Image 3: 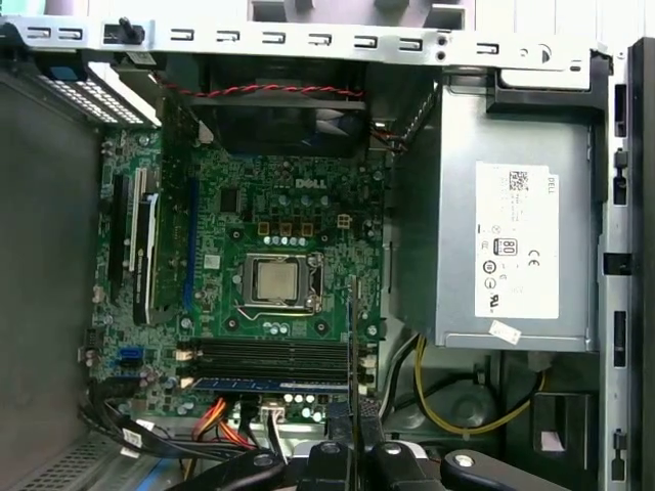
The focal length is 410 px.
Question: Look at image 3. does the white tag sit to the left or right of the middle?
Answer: right

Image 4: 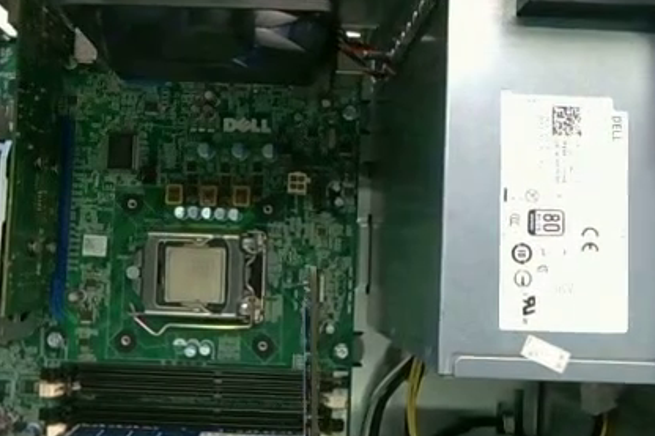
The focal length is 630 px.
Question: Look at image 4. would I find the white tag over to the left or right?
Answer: right

